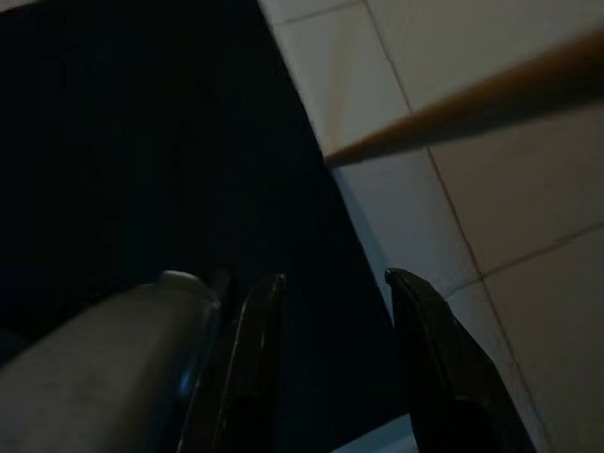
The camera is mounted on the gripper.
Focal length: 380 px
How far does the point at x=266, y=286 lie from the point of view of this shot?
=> 9.0 cm
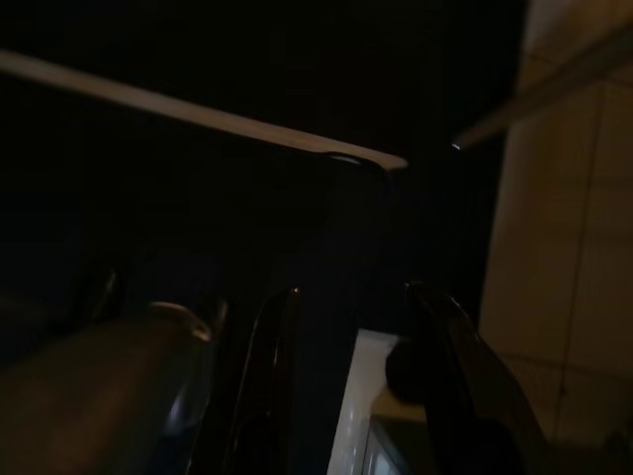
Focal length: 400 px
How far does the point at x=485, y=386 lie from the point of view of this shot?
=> 7.0 cm
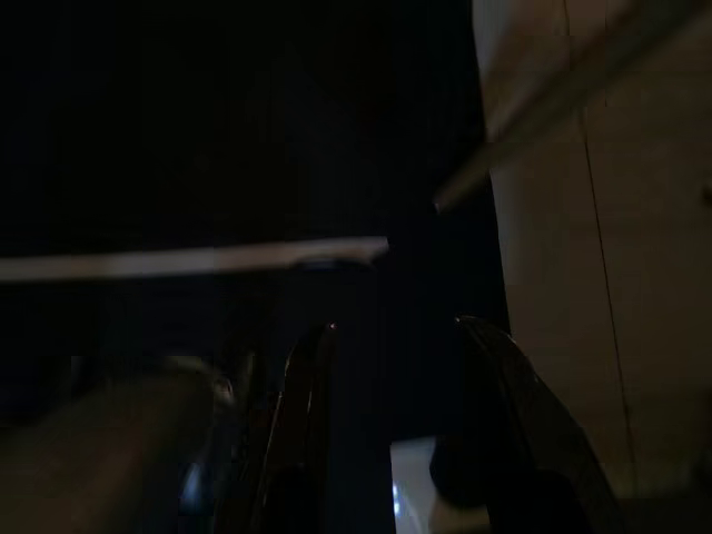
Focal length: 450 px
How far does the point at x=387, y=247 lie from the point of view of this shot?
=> 58.8 cm
